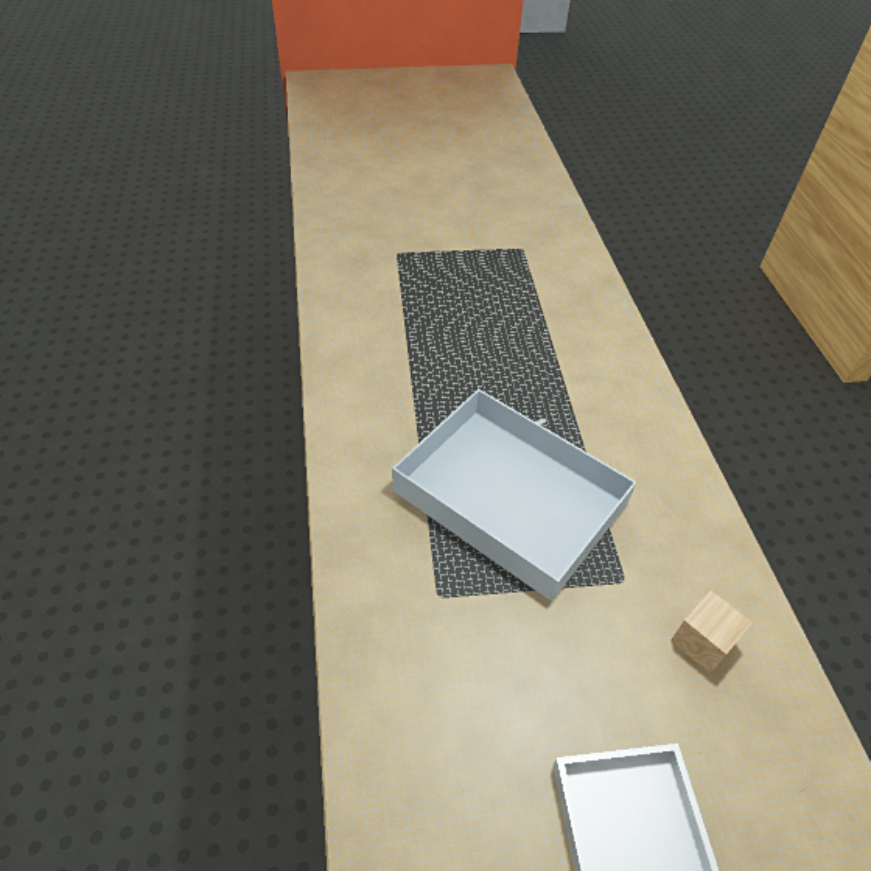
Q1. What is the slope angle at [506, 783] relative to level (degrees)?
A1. 0

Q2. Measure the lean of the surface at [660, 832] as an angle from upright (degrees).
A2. 90

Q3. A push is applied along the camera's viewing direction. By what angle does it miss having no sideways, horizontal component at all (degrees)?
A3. 40

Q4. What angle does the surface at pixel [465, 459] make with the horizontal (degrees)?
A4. 0

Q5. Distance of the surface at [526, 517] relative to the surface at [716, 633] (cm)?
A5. 24

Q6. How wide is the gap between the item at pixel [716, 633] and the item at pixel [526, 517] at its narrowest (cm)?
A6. 12

